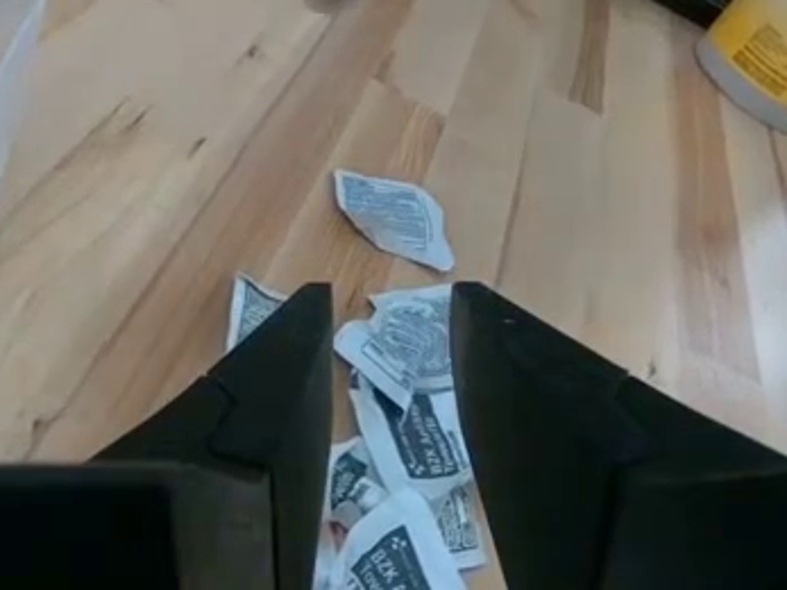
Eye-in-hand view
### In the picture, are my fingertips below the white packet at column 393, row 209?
Yep.

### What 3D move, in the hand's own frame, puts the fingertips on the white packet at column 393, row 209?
Right 1.6 centimeters / down 5.8 centimeters / forward 19.5 centimeters.

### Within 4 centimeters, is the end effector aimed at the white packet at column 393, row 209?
Nope.

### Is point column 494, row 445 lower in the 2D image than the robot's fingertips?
Yep.

